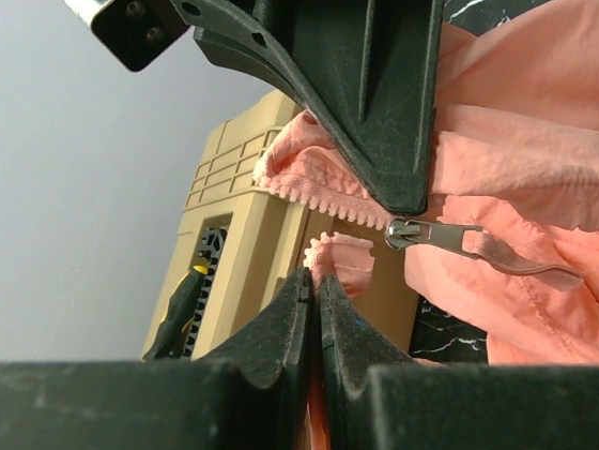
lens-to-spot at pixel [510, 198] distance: 15.0 cm.
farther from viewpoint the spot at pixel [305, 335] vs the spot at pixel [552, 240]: The spot at pixel [552, 240].
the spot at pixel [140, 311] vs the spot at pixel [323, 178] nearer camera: The spot at pixel [323, 178].
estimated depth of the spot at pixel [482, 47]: 17.1 cm.
